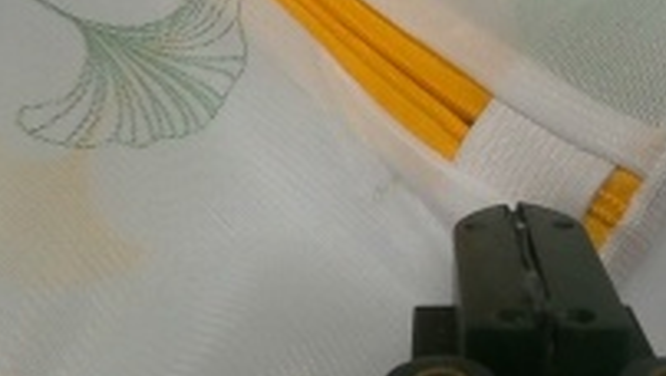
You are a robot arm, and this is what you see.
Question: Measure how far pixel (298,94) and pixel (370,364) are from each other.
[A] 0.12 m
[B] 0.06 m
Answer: [B] 0.06 m

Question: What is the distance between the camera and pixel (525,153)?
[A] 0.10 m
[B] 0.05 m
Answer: [A] 0.10 m

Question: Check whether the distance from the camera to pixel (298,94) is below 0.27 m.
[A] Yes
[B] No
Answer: [A] Yes

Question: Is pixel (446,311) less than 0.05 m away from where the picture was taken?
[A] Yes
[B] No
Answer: [B] No

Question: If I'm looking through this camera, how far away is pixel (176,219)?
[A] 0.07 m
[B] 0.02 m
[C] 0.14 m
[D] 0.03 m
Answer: [C] 0.14 m

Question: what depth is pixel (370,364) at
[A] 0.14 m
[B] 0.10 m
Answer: [B] 0.10 m

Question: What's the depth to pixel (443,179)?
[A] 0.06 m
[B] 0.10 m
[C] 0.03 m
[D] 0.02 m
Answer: [B] 0.10 m

